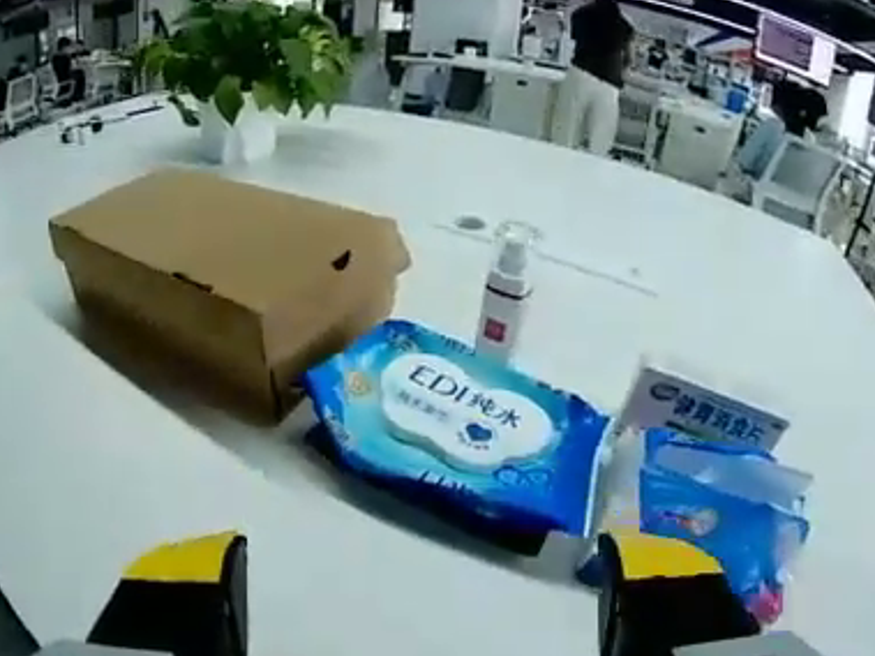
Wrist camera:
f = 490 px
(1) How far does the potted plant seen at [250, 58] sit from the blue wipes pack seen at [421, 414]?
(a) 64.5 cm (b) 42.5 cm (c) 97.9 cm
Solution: (a) 64.5 cm
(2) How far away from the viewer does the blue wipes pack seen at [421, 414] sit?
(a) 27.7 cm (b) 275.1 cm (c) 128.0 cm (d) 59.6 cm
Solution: (a) 27.7 cm
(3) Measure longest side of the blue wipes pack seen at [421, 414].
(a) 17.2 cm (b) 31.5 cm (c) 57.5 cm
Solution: (a) 17.2 cm
